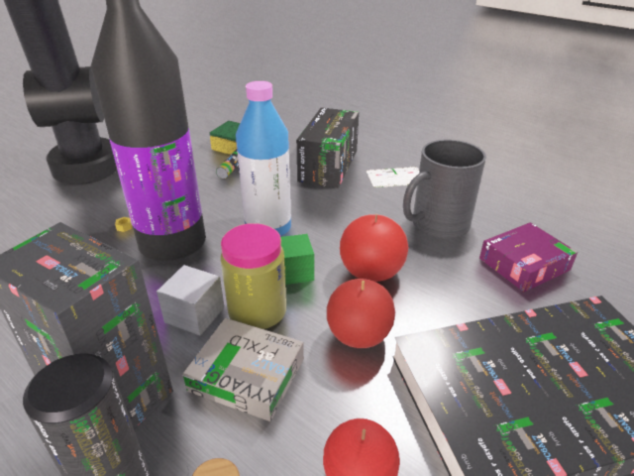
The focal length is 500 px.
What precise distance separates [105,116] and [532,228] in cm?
52.2

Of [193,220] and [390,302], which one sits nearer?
[390,302]

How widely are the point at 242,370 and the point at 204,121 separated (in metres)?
0.64

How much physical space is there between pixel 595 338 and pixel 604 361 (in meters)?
0.03

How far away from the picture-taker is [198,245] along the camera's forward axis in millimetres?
644

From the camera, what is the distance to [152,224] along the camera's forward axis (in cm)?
59.5

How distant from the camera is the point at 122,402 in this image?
342 mm

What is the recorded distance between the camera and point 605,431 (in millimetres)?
406

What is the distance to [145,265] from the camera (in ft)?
2.04

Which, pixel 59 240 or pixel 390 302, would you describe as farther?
pixel 390 302

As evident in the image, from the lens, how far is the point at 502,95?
1.09 m

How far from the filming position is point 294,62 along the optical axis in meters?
1.28

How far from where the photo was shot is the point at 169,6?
1.80 meters

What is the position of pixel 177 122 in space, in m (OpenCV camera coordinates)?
(-0.152, -0.126, 0.545)

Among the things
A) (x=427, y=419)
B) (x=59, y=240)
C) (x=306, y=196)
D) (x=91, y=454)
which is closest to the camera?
(x=91, y=454)

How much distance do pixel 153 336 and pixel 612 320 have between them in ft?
1.46

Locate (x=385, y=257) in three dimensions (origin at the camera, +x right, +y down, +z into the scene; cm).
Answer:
(7.6, 2.1, 55.2)

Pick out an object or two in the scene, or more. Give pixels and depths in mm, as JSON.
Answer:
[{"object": "cube", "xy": [298, 259], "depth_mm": 574}, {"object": "box", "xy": [245, 368], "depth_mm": 459}, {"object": "card", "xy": [392, 177], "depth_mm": 800}]
